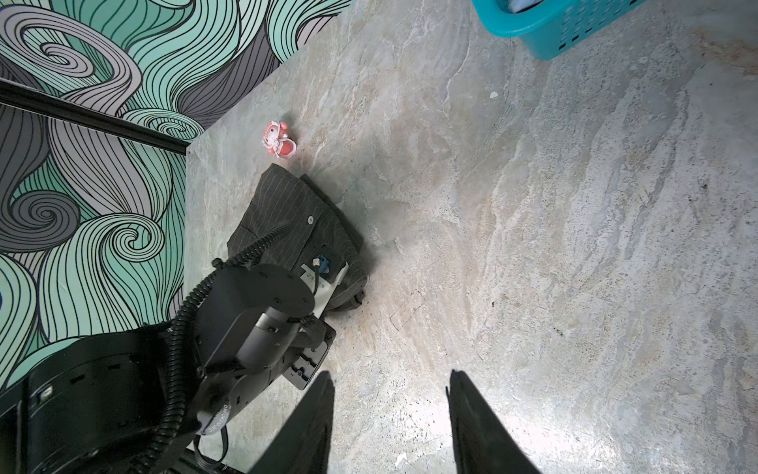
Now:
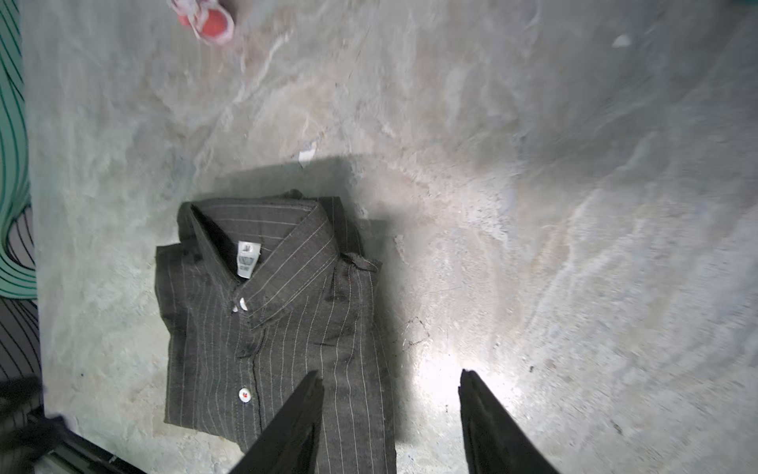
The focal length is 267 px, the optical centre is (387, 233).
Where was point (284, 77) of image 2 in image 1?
[324, 165]
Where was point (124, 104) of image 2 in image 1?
[238, 206]
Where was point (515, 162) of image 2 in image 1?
[453, 174]
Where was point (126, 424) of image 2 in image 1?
[235, 434]
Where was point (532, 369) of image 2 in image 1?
[493, 304]
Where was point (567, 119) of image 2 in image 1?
[475, 142]
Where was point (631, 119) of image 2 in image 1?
[510, 131]
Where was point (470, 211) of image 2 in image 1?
[435, 210]
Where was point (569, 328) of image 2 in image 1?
[508, 267]
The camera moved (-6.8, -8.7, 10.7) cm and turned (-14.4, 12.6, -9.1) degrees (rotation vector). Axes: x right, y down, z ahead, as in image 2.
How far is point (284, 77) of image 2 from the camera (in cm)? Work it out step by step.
Match in image 1: (324, 165)
Lens distortion: small, but non-square pixels can throw off triangulation
Estimated depth ≈ 26.0 cm
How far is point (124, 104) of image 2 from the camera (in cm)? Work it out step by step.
Match in image 1: (238, 206)
Lens distortion: small, but non-square pixels can throw off triangulation
Estimated depth ≈ 34.7 cm
